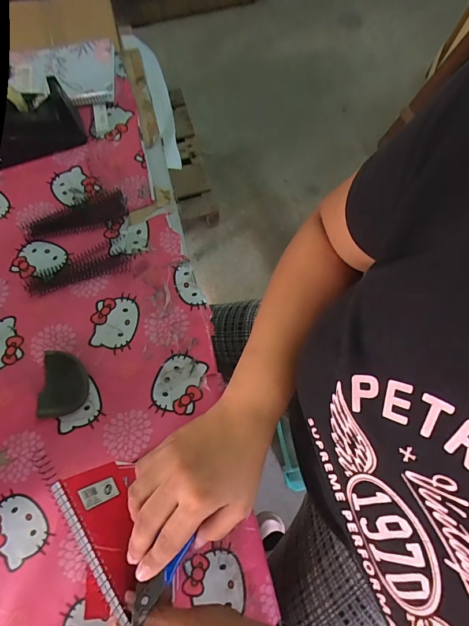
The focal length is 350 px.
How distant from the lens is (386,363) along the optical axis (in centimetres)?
21.6

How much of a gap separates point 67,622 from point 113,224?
21.29 inches

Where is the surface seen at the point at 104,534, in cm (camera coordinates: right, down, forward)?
(-11.6, 19.7, 31.6)

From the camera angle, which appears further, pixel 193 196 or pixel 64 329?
pixel 193 196

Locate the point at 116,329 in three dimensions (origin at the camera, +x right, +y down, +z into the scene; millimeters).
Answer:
(-179, 25, 536)

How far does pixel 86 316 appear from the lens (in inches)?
21.33

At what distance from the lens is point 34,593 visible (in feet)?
1.406

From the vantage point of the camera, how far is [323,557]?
0.466 metres

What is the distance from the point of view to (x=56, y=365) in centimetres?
49.3

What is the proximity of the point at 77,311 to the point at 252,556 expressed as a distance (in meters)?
0.415

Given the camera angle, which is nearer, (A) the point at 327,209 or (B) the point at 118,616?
(B) the point at 118,616

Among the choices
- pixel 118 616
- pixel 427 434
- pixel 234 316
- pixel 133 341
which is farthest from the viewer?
pixel 234 316

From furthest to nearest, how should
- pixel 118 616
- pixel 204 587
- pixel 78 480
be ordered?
pixel 204 587
pixel 78 480
pixel 118 616

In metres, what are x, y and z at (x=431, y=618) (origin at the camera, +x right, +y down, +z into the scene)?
(0.109, 0.169, 0.196)

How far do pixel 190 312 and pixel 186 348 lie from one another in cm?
5.6

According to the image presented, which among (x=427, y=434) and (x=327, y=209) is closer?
(x=427, y=434)

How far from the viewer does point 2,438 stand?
1.600 ft

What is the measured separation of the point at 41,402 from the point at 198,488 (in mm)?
317

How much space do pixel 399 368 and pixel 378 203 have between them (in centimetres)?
12.7

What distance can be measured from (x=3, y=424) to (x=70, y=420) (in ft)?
0.312

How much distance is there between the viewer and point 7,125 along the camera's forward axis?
0.586 metres

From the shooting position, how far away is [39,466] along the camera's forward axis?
47.4cm

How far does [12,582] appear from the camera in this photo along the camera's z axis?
1.421 ft
